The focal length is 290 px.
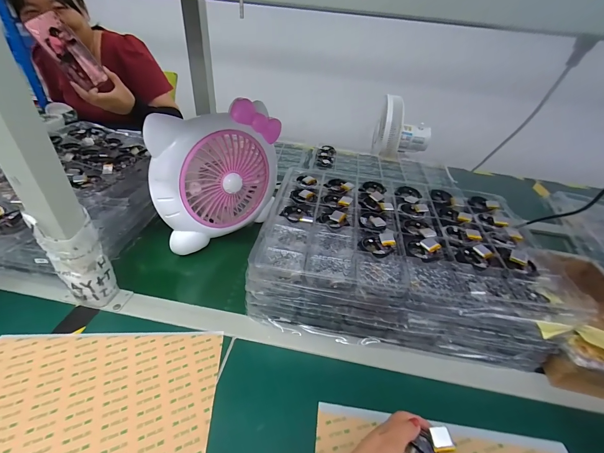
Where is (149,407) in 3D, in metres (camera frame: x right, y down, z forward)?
(-0.183, 0.217, 0.347)

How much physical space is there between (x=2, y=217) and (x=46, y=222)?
0.16 metres

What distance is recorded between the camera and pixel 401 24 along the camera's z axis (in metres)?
1.06

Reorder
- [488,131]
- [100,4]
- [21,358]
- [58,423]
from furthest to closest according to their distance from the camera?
[100,4], [488,131], [21,358], [58,423]

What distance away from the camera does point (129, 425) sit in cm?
33.1

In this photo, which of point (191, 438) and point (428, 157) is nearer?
point (191, 438)

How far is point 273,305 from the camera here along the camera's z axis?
42.7cm

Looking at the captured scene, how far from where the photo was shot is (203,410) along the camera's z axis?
34.9 cm

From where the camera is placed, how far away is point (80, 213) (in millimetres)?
377

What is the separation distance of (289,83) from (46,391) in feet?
4.99

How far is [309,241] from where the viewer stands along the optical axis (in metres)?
0.47

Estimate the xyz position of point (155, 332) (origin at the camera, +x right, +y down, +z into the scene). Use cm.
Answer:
(-21.5, 15.5, 42.6)

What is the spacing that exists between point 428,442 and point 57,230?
497 millimetres

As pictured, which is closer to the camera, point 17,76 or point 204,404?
point 17,76

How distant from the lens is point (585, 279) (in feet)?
1.87

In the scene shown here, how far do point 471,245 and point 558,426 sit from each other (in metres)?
0.25

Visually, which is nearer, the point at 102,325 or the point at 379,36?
the point at 102,325

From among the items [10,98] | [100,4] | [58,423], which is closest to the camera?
[10,98]

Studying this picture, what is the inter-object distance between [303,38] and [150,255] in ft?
4.07

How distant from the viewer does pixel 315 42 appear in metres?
1.34

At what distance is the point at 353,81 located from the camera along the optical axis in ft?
4.43

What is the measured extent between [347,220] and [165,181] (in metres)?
0.31

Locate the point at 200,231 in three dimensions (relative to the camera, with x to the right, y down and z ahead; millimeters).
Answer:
(-194, 10, 553)
